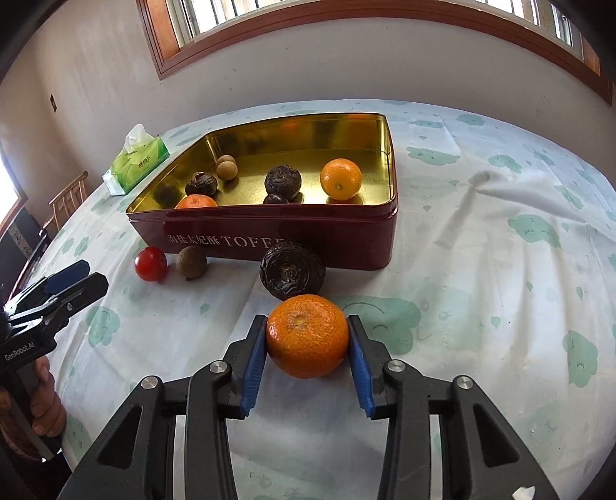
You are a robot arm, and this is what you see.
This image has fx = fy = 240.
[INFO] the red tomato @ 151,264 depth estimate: 16.6 cm
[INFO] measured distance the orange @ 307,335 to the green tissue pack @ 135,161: 46.6 cm
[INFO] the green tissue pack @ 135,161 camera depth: 33.8 cm
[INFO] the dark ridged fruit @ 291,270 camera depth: 13.2 cm
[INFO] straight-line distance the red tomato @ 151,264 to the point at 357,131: 25.2 cm
